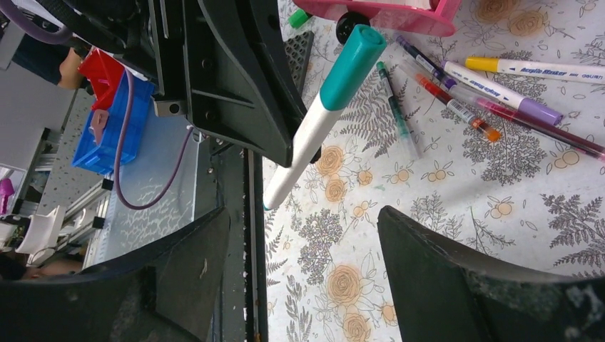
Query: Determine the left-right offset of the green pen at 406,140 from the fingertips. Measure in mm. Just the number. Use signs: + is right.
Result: 106
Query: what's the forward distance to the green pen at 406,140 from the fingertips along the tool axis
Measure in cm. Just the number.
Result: 15.1
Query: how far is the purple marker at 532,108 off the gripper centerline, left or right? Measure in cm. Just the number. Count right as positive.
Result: 18.9
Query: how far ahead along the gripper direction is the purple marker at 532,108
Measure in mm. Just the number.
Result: 123
